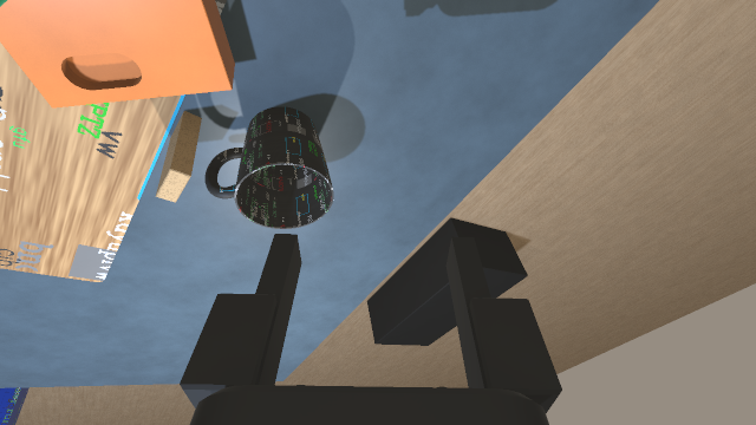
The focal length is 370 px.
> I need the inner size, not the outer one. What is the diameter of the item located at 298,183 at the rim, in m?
0.078
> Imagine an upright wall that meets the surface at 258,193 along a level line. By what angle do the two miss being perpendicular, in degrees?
85
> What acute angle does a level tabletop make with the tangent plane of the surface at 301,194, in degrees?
85
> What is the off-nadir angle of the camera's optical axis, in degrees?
51
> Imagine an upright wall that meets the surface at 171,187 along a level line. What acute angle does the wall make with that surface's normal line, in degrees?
0
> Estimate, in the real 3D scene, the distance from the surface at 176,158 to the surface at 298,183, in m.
0.114
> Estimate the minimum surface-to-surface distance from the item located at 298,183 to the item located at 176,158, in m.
0.015
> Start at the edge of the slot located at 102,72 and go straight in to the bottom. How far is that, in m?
0.011
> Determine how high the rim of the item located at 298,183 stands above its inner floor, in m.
0.080
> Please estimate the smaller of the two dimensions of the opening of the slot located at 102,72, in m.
0.024
